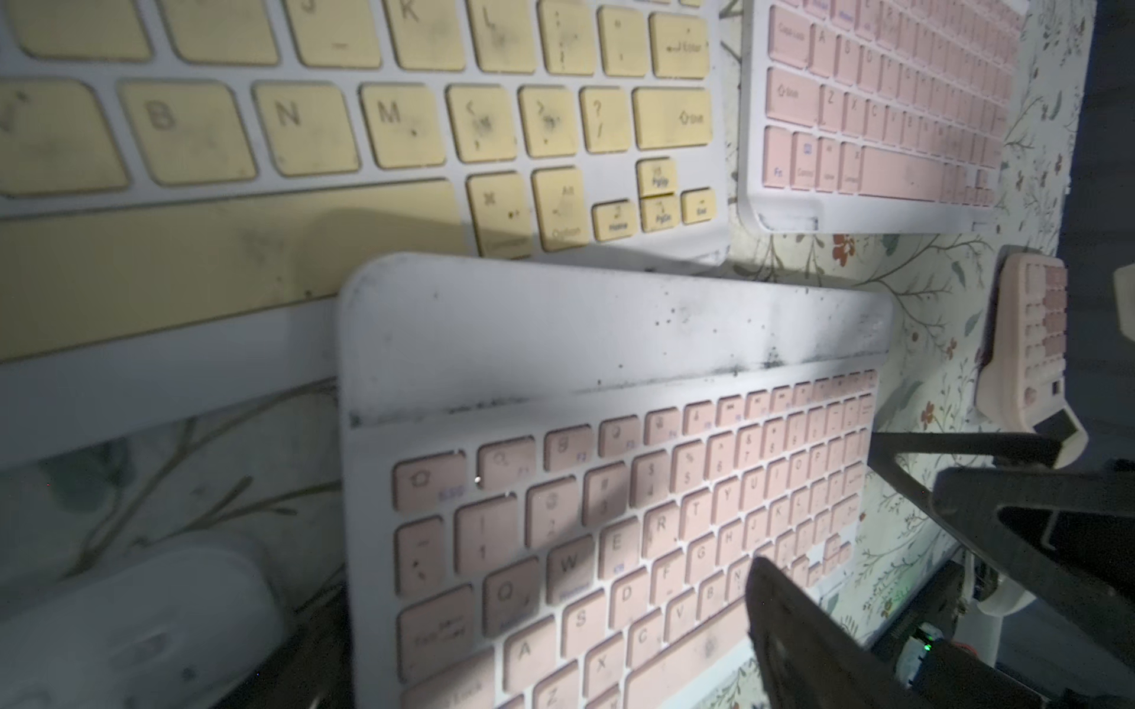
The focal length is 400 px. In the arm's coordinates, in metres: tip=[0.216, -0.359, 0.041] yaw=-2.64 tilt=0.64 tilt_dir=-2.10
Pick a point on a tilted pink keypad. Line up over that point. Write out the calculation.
Tilted pink keypad: pixel (614, 503)
Spot straight below the gripper: (552, 562)
Error right in the picture ≈ 0.019 m
Error up in the picture ≈ 0.009 m
Picture right, in the arm's axes = (cos(yaw), sin(yaw)) = (cos(-2.64), sin(-2.64)) = (-0.877, -0.481)
Picture up, in the arm's axes = (-sin(yaw), cos(yaw)) = (0.481, -0.877)
Move = error right × picture right + error up × picture up = 0.019 × (-0.877, -0.481) + 0.009 × (0.481, -0.877) = (-0.012, -0.017) m
New position = tip + move = (0.216, -0.359) + (-0.012, -0.017) = (0.204, -0.376) m
Distance to move = √((-0.012)² + (-0.017)²) = 0.021 m
Already lined up (within 0.02 m)? 0.021 ≥ 0.02, so no
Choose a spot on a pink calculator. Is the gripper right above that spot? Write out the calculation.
Pink calculator: pixel (1033, 331)
Spot straight below the gripper: (552, 562)
Error right in the picture ≈ 0.389 m
Error up in the picture ≈ 0.033 m
Picture right, in the arm's axes = (cos(yaw), sin(yaw)) = (cos(-2.64), sin(-2.64)) = (-0.877, -0.481)
Picture up, in the arm's axes = (-sin(yaw), cos(yaw)) = (0.481, -0.877)
Move = error right × picture right + error up × picture up = 0.389 × (-0.877, -0.481) + 0.033 × (0.481, -0.877) = (-0.325, -0.216) m
New position = tip + move = (0.216, -0.359) + (-0.325, -0.216) = (-0.109, -0.575) m
Distance to move = √((-0.325)² + (-0.216)²) = 0.390 m
Lined up (within 0.02 m)? 0.390 ≥ 0.02, so no
